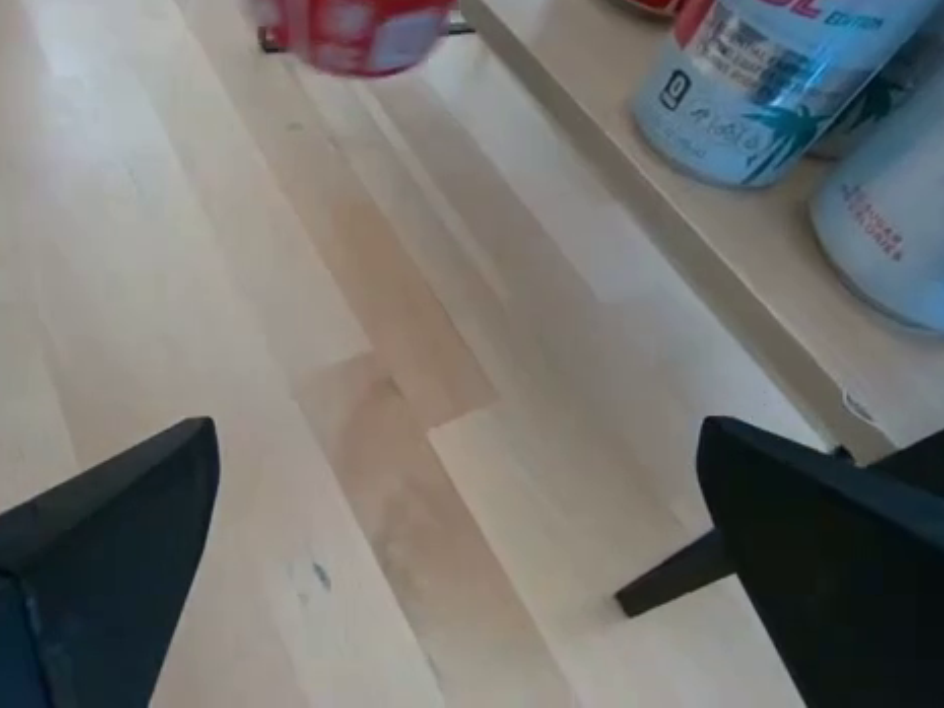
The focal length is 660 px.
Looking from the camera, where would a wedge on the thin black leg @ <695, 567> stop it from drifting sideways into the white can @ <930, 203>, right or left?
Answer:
right
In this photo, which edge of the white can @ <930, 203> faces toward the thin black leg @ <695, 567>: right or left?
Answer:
left
